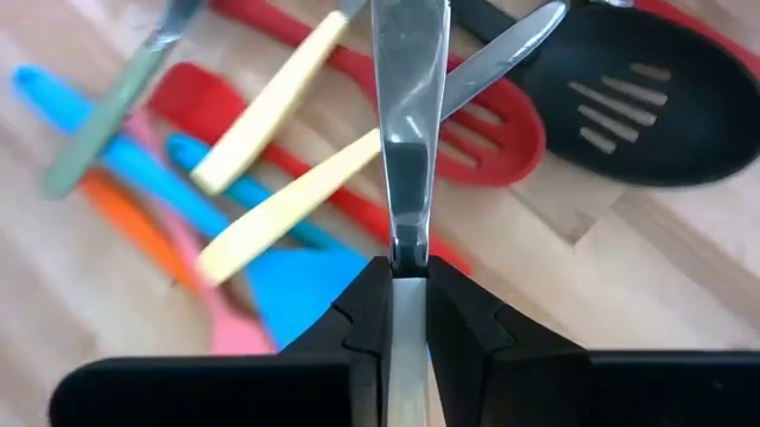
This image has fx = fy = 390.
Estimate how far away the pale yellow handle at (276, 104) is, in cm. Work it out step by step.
Actual size ≈ 1.7 cm
Edge pixels: (261, 91), (289, 115)
Size in pixels = √((289 − 261)² + (115 − 91)²) = 37 px
Depth = focal length × actual size ÷ size in pixels = 390 × 1.7 ÷ 37 = 17.9 cm
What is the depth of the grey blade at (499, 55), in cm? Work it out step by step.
Actual size ≈ 1.5 cm
Edge pixels: (490, 43), (510, 69)
Size in pixels = √((510 − 490)² + (69 − 43)²) = 33 px
Depth = focal length × actual size ÷ size in pixels = 390 × 1.5 ÷ 33 = 17.7 cm
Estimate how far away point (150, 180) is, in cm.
20.4
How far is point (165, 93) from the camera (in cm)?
22.1
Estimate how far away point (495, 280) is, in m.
0.192
